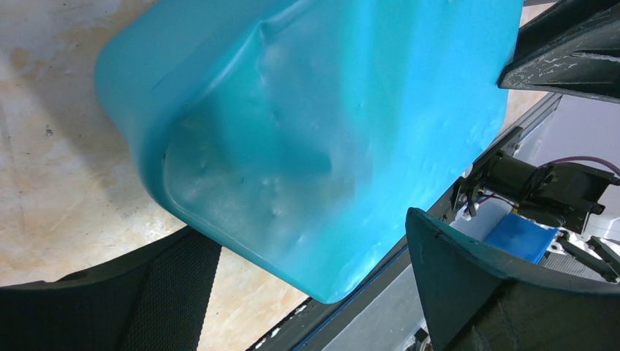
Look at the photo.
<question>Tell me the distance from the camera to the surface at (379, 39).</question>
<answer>I'd say 11.1 cm.</answer>
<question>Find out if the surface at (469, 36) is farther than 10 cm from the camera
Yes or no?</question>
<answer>Yes.</answer>
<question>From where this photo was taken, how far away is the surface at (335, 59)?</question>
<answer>Looks like 10.3 cm.</answer>
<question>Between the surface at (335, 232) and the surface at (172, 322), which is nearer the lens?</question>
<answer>The surface at (172, 322) is closer.</answer>
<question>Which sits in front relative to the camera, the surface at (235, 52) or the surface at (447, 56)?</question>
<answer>The closer one is the surface at (235, 52).</answer>
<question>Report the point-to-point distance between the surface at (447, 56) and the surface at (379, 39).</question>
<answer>Looks like 5.1 cm.</answer>
